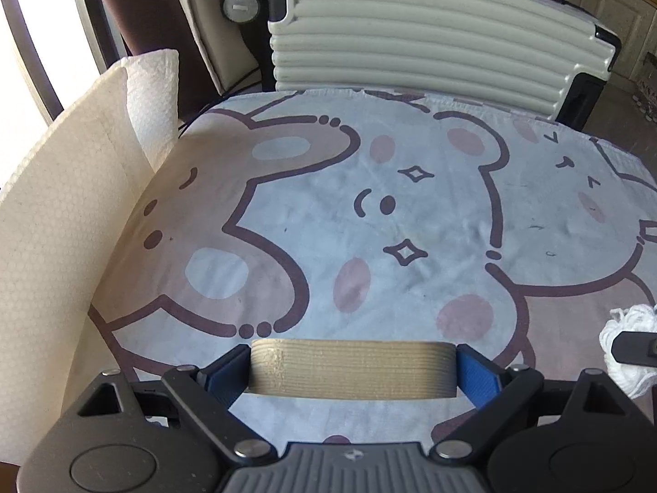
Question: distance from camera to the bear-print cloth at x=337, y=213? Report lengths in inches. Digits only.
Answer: 12.2

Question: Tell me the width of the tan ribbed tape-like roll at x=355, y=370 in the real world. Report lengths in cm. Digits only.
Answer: 2.1

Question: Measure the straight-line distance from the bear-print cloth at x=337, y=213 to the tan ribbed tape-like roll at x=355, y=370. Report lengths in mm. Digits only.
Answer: 212

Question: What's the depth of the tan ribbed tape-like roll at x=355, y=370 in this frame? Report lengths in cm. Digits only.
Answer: 11.7

